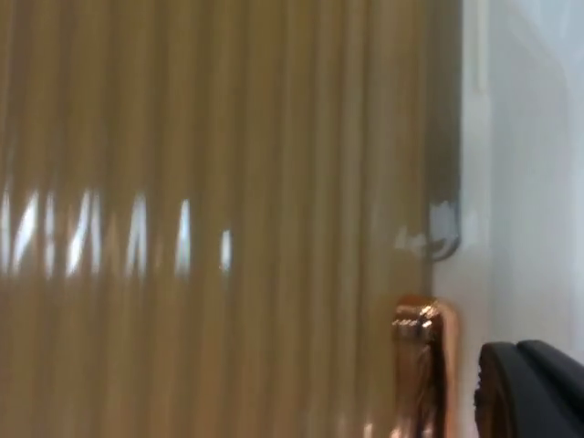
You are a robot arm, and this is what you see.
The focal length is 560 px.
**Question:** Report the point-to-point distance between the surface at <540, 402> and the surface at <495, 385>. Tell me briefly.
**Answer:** Straight line: 0.7 inches.

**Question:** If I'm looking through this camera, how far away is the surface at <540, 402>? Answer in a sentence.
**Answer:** I'd say 4.1 inches.

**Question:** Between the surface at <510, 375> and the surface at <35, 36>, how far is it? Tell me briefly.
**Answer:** Somewhere around 5.5 inches.

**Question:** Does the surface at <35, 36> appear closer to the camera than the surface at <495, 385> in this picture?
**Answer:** No

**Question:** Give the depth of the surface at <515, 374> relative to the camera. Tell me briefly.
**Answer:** About 4.7 inches from the camera.

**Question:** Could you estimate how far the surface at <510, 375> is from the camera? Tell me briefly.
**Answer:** Close to 4.6 inches.

